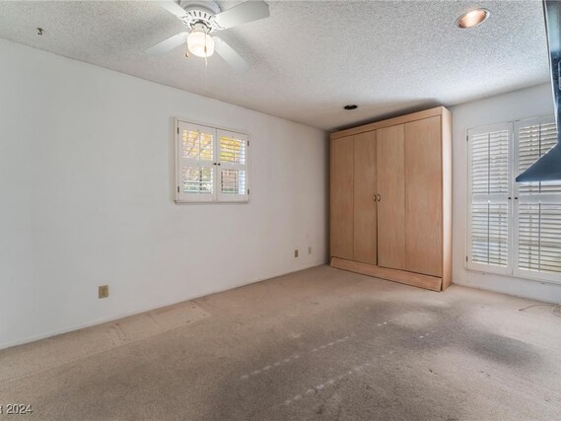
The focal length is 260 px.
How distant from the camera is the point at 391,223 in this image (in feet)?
12.3

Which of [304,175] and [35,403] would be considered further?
[304,175]

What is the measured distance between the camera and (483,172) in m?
3.20

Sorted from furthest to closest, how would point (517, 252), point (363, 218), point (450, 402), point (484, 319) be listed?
point (363, 218) > point (517, 252) > point (484, 319) > point (450, 402)

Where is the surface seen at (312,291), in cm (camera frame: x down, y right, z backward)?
(103, 41, -332)

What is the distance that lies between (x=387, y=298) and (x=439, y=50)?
2531 millimetres

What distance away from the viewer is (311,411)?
4.63ft

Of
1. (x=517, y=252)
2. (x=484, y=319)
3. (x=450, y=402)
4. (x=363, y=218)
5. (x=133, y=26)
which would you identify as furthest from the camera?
(x=363, y=218)

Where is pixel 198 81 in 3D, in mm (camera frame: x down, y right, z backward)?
(-1375, -862, -2829)

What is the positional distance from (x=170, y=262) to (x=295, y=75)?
241cm

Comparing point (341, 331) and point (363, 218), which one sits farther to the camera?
point (363, 218)

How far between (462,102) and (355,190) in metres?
1.83

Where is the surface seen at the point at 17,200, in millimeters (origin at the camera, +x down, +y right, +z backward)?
(-79, -2100, -2197)

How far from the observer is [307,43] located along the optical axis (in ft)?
6.85

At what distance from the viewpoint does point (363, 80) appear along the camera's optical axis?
272 centimetres

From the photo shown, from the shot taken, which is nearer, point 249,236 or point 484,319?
point 484,319

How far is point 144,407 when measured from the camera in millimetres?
1487

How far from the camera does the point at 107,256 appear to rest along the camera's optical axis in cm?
260

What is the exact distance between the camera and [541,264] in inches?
109

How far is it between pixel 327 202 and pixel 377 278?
166cm

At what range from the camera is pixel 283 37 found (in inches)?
79.7

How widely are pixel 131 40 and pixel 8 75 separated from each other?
3.30ft

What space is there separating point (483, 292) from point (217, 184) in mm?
3566
